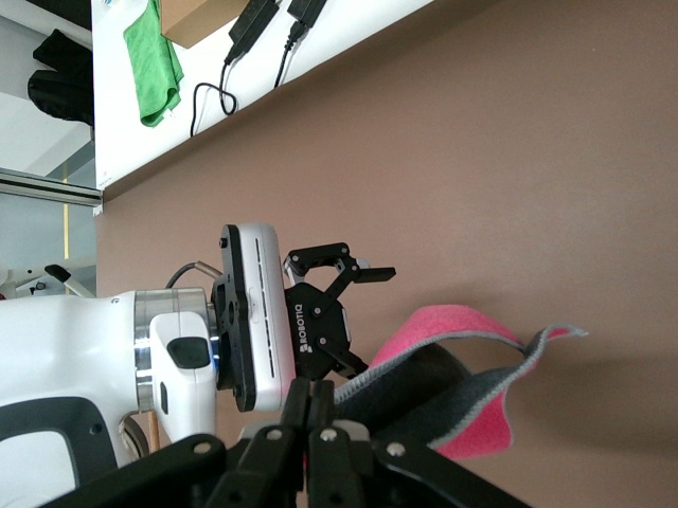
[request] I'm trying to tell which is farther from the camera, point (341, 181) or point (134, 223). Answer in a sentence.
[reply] I think point (134, 223).
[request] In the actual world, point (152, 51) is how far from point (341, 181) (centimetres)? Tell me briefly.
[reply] Roughly 67.5 cm in a straight line.
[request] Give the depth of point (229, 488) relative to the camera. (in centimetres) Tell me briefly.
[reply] Approximately 8.9 cm.
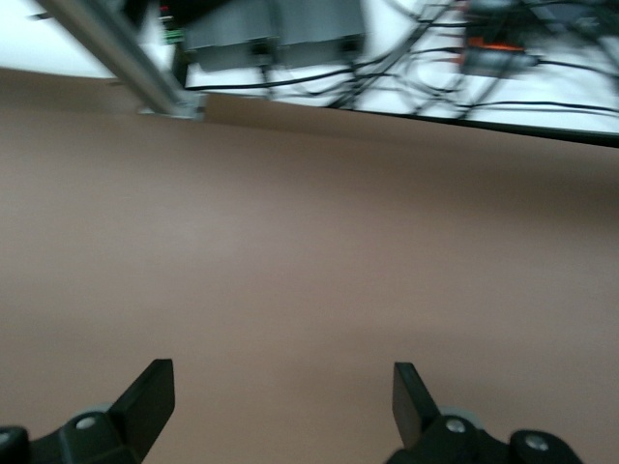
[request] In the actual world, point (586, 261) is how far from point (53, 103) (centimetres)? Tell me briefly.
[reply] Roughly 77.0 cm in a straight line.
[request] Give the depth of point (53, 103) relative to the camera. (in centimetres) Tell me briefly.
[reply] Approximately 54.0 cm.
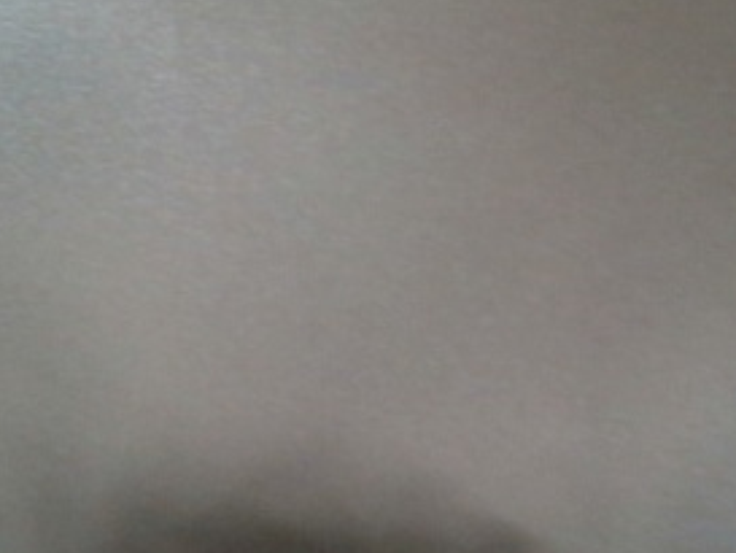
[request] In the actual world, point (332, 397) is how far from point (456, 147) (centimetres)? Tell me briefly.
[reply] Roughly 4.4 cm in a straight line.
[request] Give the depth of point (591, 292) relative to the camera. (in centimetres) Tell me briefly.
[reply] Approximately 16.6 cm.
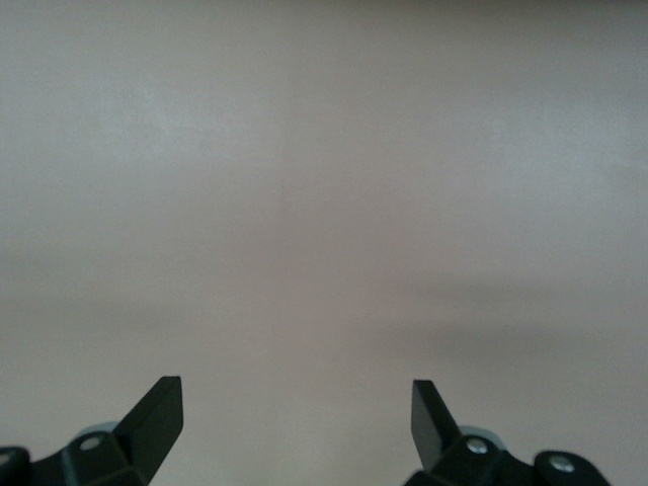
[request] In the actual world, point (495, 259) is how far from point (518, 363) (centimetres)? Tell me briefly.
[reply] Roughly 17.1 cm in a straight line.
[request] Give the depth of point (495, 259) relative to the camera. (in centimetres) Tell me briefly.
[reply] Approximately 57.7 cm.
